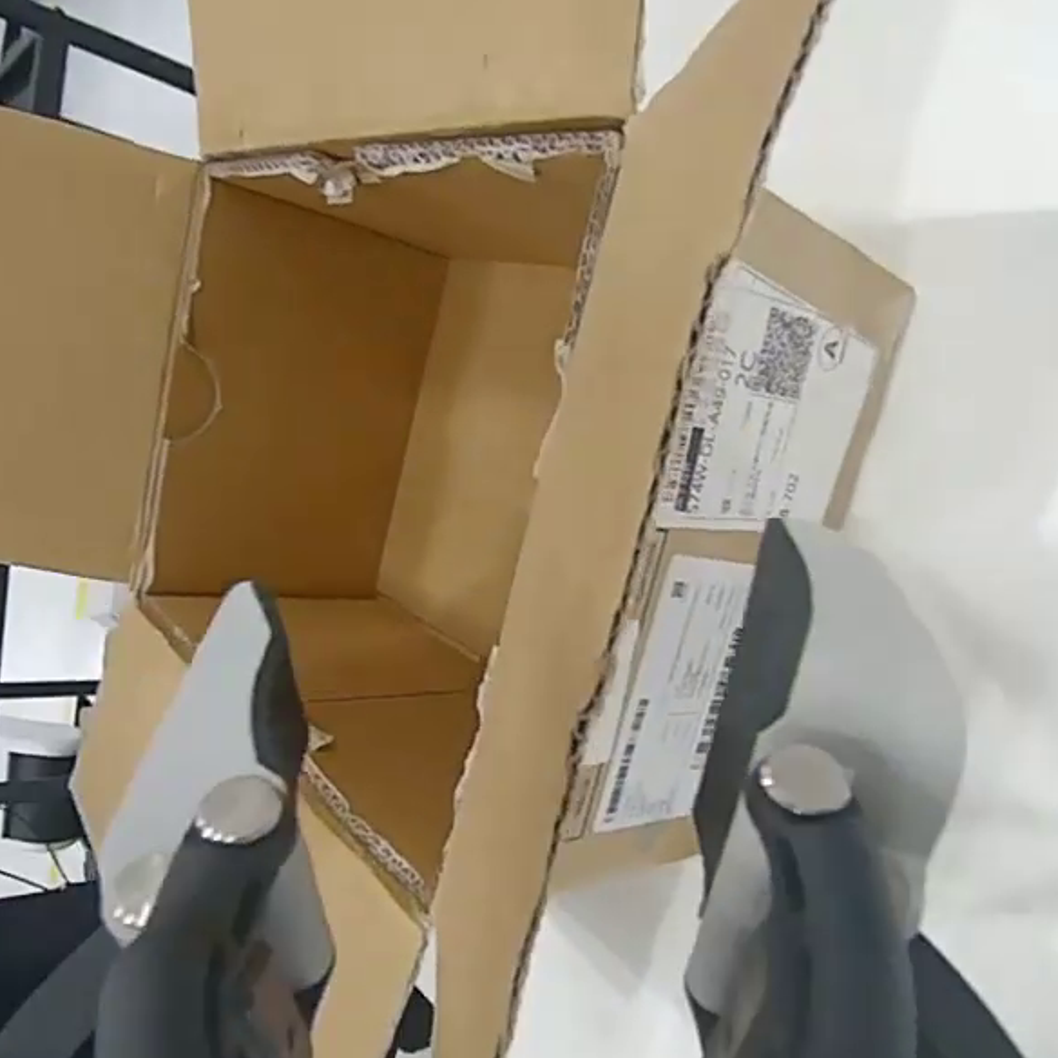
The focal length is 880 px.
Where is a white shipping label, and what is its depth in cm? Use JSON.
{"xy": [774, 397], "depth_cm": 29.2}
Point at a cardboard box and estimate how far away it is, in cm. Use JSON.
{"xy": [372, 365], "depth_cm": 54.3}
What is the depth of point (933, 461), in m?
0.31
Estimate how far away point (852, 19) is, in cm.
34.8
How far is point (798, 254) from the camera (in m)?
0.28
